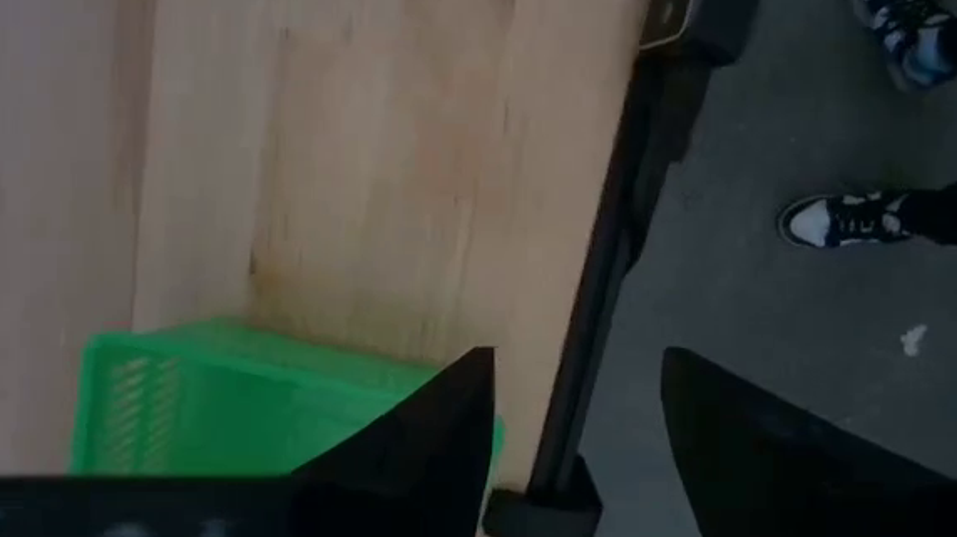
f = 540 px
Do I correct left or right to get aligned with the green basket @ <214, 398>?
Left
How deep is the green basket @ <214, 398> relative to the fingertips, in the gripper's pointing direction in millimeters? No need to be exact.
122 millimetres
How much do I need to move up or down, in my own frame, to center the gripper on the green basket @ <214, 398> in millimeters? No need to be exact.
84 millimetres down
